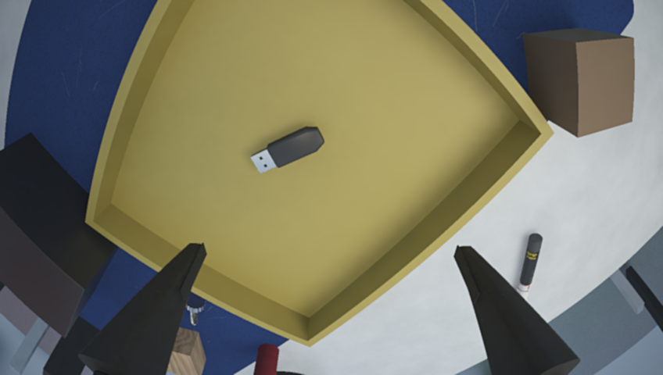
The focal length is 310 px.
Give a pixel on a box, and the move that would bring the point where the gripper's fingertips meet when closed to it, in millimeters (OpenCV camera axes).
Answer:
(48, 236), offset (-199, 10, 39)

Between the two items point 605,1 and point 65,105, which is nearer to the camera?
point 605,1

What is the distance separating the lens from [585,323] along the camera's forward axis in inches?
63.05

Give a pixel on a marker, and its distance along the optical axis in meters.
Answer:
(529,264), 0.219 meters

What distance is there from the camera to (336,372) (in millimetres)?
319

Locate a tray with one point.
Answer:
(334, 205)

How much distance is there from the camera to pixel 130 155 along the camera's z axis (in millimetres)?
181

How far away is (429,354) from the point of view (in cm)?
30.1

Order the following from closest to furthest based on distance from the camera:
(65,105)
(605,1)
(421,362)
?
(605,1)
(65,105)
(421,362)

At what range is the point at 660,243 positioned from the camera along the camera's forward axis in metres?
1.246

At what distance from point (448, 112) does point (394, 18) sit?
62 millimetres

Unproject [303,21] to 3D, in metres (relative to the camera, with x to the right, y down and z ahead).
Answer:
(-0.014, -0.086, 0.144)

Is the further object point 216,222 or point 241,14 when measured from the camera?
point 216,222

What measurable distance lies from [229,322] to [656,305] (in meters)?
2.282

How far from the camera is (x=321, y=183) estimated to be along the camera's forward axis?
19.1cm

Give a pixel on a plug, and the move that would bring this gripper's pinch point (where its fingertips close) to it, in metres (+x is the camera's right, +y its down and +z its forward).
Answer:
[288,148], offset (-0.023, -0.046, 0.060)

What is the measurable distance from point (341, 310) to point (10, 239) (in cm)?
26.7

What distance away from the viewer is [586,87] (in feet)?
0.359

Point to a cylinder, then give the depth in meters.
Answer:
(266, 359), 0.268 meters

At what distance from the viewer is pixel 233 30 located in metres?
0.145

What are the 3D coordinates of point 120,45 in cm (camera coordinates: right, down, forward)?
(-13.2, -8.9, 14.7)

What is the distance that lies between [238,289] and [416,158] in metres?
0.168

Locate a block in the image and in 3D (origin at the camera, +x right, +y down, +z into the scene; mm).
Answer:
(582, 78), at (121, -53, 108)
